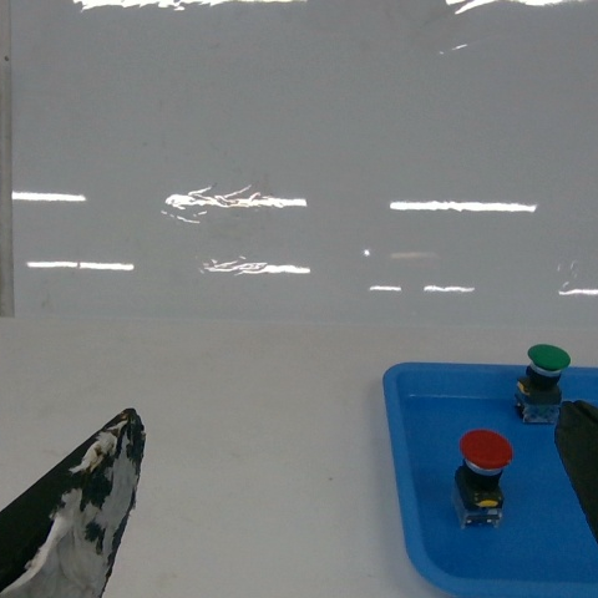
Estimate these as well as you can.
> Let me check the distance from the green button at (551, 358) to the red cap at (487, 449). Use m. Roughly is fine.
0.16
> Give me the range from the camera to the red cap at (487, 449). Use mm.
377
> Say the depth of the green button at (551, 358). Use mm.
486
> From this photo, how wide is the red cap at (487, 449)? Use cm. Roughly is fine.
4
